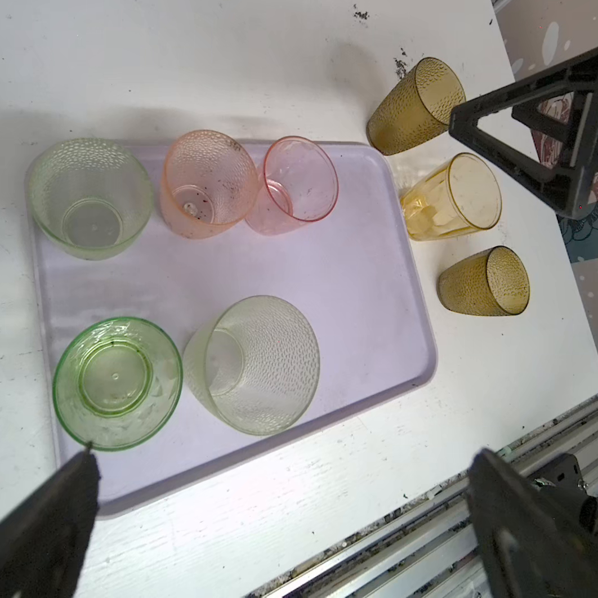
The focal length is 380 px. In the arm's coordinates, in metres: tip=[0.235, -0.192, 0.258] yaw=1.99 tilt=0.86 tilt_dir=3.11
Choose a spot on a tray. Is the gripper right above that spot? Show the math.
Tray: at (338, 266)
Spot straight below the gripper: (154, 411)
Offset right in the image: about 0.194 m
Offset up in the image: about 0.126 m
Image right, in the arm's axes = (cos(yaw), sin(yaw)) = (cos(1.99), sin(1.99)) = (-0.407, 0.913)
Image up, in the arm's axes = (-sin(yaw), cos(yaw)) = (-0.913, -0.407)
Move = offset right * image right + offset up * image up = 0.194 * (-0.407, 0.913) + 0.126 * (-0.913, -0.407) = (-0.194, 0.126) m
Target = tip + move = (0.235, -0.192) + (-0.194, 0.126) = (0.041, -0.066) m
Length of the move = sqrt((-0.194)^2 + 0.126^2) = 0.231 m
Lined up (within 0.02 m)? 0.231 >= 0.02, so no
